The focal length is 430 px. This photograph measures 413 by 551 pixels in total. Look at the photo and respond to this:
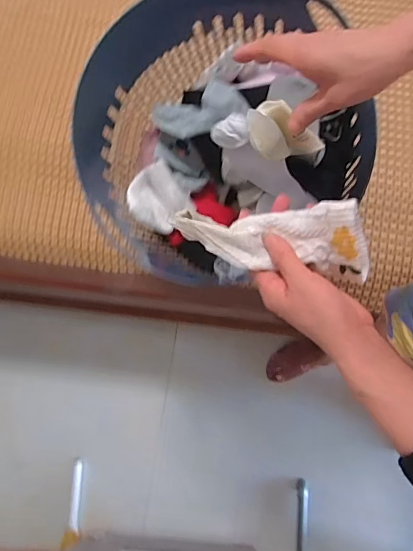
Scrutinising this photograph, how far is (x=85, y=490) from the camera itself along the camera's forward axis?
122.2cm

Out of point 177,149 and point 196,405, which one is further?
point 196,405

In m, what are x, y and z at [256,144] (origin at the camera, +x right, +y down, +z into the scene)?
(0.056, -0.144, 0.466)

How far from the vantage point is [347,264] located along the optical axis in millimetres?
349

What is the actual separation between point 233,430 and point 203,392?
140mm

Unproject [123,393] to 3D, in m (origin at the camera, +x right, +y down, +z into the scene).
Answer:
(-0.233, 0.340, 1.308)

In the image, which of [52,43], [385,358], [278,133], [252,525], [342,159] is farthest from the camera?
[252,525]

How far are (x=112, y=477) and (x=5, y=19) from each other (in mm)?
1127

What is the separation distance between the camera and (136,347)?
1339 mm

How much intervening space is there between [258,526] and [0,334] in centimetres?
93.4

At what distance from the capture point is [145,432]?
49.99 inches

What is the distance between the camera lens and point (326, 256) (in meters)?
0.358

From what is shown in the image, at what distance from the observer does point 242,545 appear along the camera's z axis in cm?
116.8

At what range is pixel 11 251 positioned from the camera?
2.873 feet

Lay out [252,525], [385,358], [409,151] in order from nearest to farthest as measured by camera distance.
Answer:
[385,358] < [409,151] < [252,525]

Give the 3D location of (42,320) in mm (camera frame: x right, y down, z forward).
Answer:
(-465, 127, 1331)

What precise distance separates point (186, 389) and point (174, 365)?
0.259 feet

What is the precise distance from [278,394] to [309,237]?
103.2cm

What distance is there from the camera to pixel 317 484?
1.199 meters

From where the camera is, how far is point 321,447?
1.228m

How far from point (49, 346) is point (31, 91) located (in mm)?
723

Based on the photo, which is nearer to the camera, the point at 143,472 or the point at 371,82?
the point at 371,82

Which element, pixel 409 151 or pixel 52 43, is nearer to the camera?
pixel 409 151
